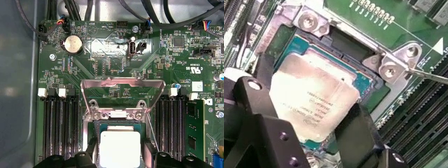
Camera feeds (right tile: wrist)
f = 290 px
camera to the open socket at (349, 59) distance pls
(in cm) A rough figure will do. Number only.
15

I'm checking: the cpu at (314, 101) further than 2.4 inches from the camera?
yes

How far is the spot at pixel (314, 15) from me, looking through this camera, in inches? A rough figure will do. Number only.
5

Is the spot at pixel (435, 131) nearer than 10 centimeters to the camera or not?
no

